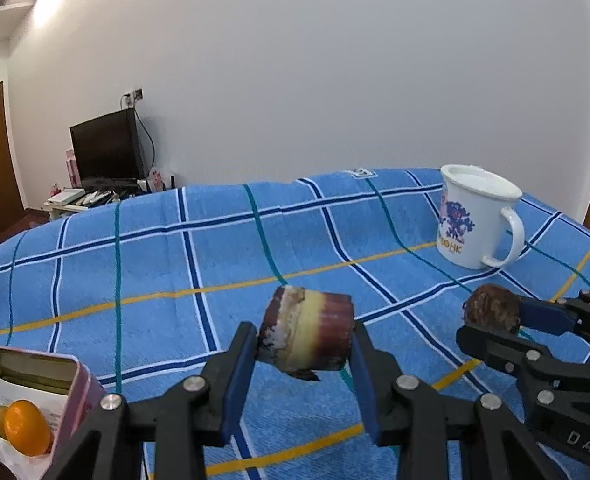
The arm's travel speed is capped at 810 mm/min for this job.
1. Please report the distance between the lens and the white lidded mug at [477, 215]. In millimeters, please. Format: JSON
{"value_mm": 243}
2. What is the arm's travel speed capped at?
810 mm/min
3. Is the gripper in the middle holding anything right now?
Yes, it is holding a small chunk with reddish-brown and cream bands between its black fingers.
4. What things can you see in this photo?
I can see a white lidded mug, a blue checked cloth, an open pinkish container with an orange round item inside, a black screen, a brown and cream chunk, a dark brown lump and black gripper parts.
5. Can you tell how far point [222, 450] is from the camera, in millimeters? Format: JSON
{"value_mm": 121}
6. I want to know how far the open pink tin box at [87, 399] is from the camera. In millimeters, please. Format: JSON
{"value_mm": 108}
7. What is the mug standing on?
The mug is standing on a blue checked cloth.
